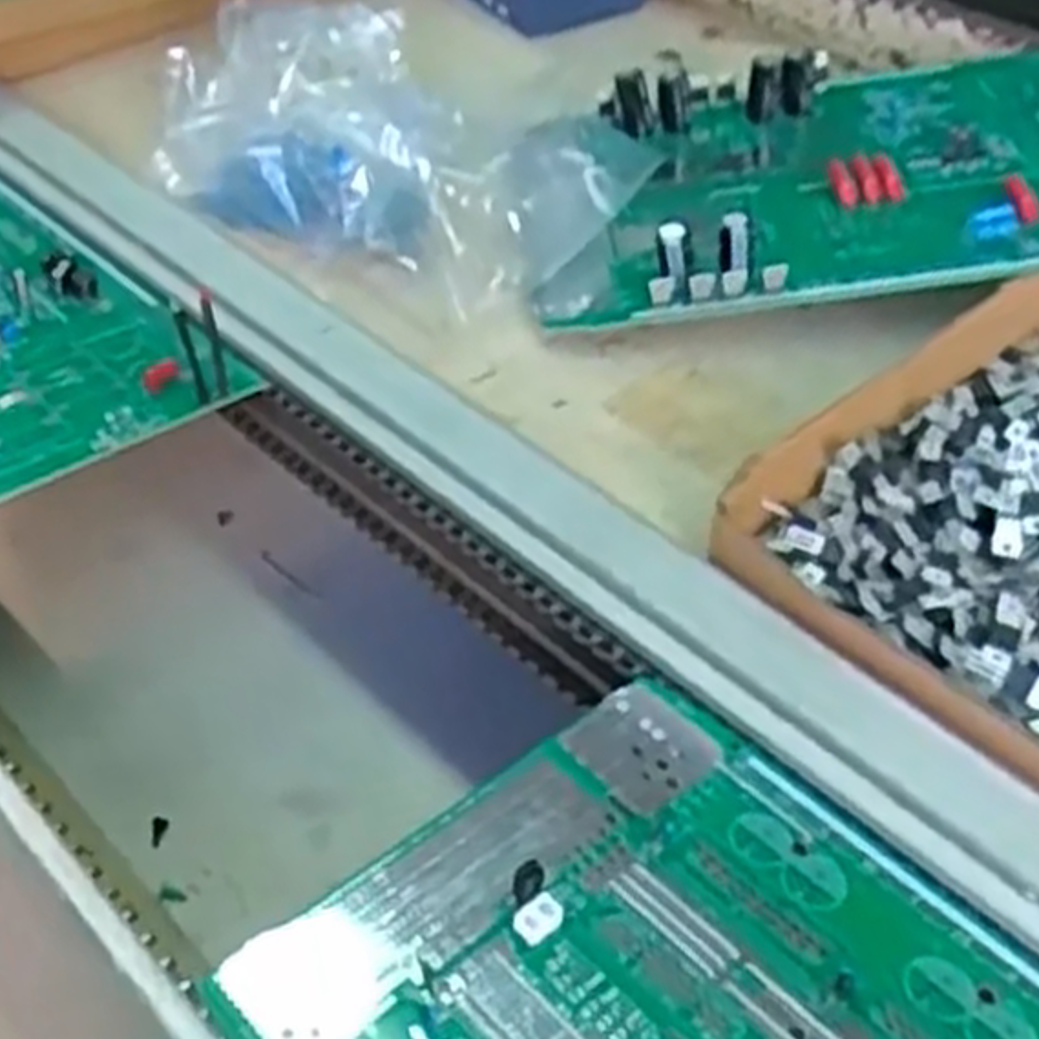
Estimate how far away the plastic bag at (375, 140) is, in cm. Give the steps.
Opposite edges: (168, 53), (603, 230)
True size ≈ 22.6 cm
Size in pixels = √((603 - 168)² + (230 - 53)²) = 470 px
Focal length ≈ 1410 px
Depth = focal length · true size / size in pixels = 1410 · 22.6 / 470 = 67.8 cm
